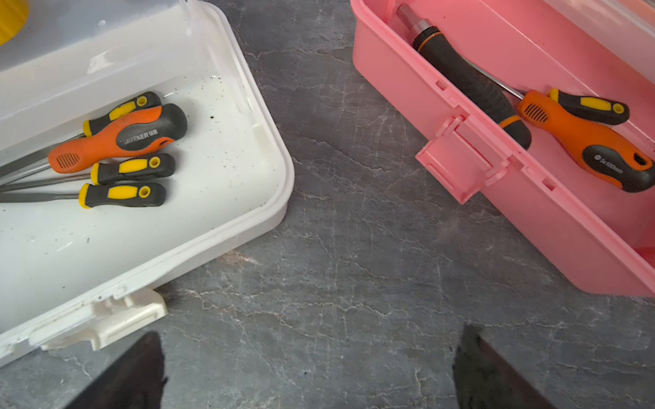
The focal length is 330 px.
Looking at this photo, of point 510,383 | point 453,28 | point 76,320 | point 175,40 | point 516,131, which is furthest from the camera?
point 453,28

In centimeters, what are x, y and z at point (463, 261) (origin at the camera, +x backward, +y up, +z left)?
(-26.2, -3.8, -10.0)

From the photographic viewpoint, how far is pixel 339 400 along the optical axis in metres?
0.236

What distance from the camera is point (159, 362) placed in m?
0.096

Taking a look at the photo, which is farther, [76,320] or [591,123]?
[591,123]

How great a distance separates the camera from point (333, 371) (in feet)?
0.785

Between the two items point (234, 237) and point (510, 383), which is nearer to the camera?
point (510, 383)

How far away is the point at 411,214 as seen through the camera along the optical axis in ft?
0.878

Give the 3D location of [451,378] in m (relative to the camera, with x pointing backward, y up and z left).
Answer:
(-0.244, -0.107, -0.081)

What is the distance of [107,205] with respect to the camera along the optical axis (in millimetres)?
251

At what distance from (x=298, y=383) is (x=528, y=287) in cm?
17.5

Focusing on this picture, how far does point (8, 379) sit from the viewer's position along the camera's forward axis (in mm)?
223

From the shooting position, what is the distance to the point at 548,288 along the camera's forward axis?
0.859 feet

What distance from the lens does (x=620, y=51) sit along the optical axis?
0.705 ft

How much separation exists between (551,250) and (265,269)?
201 millimetres

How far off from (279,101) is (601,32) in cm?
22.7

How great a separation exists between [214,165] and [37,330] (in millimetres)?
144

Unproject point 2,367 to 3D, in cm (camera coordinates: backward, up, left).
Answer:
(-22.3, -10.2, 22.0)

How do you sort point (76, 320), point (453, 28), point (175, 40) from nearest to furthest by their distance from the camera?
point (76, 320), point (175, 40), point (453, 28)

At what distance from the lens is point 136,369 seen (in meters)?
0.083

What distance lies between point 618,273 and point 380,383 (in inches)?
6.07

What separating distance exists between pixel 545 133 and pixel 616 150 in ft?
0.156

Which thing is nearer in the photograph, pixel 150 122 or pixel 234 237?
pixel 234 237
